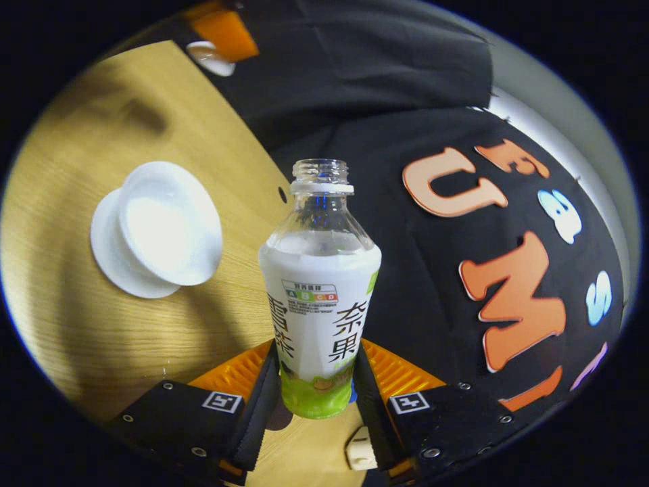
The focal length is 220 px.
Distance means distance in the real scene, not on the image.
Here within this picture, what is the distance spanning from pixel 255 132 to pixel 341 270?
71.6 centimetres

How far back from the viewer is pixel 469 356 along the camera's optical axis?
0.353 metres

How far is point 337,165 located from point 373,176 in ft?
1.704

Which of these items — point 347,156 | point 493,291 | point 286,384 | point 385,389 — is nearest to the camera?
point 385,389

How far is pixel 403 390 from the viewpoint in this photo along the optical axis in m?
0.069

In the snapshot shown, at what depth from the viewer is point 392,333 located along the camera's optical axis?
450 millimetres

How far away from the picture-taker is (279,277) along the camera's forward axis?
0.269ft

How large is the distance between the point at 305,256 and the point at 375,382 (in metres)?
0.075

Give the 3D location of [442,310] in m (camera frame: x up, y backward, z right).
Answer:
(-0.172, -0.429, 0.276)

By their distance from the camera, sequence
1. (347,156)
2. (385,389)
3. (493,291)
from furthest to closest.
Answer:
1. (347,156)
2. (493,291)
3. (385,389)

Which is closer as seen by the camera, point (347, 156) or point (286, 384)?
point (286, 384)

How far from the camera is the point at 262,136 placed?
0.605m

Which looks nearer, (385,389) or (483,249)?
(385,389)

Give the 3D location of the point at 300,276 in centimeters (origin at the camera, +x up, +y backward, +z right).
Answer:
(-1.4, -7.8, -0.9)

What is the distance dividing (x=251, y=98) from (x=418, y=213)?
699 millimetres

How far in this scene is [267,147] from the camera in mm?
609

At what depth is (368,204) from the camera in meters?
0.563

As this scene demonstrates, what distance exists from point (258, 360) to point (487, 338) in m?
0.522

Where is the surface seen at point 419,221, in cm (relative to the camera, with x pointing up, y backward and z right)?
(6.5, -52.1, 24.6)

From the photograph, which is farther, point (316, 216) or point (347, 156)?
point (347, 156)

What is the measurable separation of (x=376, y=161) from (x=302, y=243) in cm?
57.0

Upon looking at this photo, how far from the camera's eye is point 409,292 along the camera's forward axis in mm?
475

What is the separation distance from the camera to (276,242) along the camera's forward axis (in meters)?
0.088
